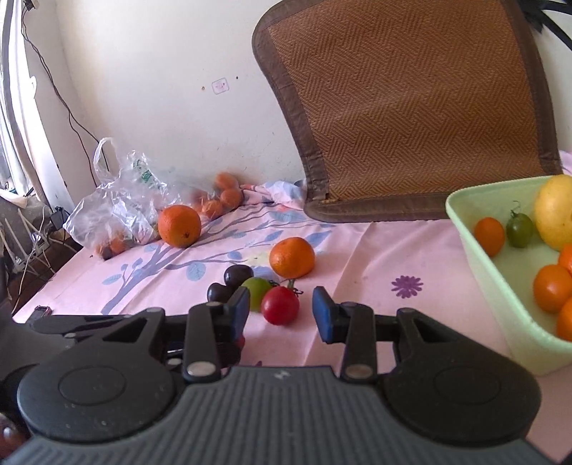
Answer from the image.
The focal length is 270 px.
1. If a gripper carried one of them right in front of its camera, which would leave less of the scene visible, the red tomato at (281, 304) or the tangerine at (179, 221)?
the tangerine
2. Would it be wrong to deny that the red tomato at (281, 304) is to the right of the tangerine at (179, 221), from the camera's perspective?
yes
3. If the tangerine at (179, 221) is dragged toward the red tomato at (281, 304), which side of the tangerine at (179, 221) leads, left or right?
right
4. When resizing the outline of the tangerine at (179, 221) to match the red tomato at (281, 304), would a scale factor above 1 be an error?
yes
